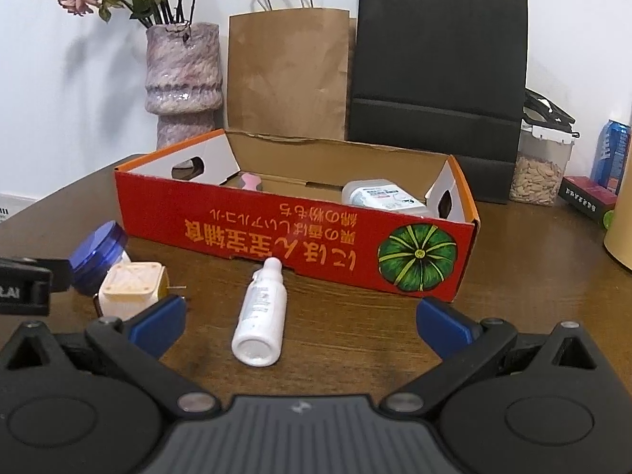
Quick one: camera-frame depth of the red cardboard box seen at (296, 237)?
Approximately 269 millimeters.
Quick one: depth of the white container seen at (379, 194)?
Approximately 342 millimeters.
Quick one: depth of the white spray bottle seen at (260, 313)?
Approximately 198 millimeters.
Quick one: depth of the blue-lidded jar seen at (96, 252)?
Approximately 223 millimeters.
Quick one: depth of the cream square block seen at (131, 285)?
Approximately 206 millimeters.
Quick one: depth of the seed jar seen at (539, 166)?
Approximately 447 millimeters.
